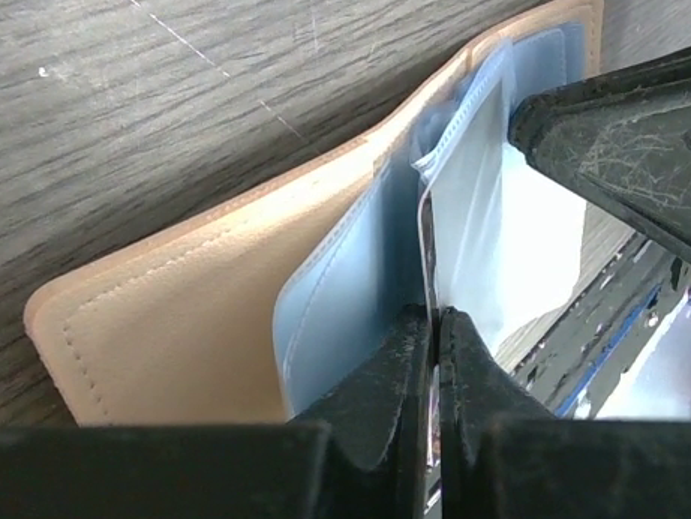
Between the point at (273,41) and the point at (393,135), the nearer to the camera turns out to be the point at (273,41).
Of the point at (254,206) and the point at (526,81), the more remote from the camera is the point at (526,81).
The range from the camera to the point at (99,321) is 10 cm.
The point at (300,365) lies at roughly 13 cm from the camera.
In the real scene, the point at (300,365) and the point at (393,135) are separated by 5 cm, point to point.
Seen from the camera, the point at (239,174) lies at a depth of 11 cm.
